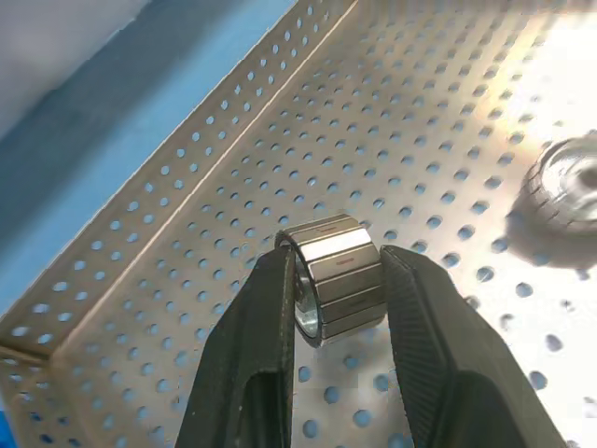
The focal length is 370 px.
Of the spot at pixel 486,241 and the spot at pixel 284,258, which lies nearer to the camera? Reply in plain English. The spot at pixel 284,258 sits closer.
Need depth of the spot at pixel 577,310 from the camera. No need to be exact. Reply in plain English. About 128 millimetres.
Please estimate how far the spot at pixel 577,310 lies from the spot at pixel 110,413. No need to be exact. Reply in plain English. It comes to 209 millimetres.
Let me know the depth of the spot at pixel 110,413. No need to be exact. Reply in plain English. I'd say 180 millimetres.
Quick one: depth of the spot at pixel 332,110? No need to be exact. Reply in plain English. Close to 236 millimetres.
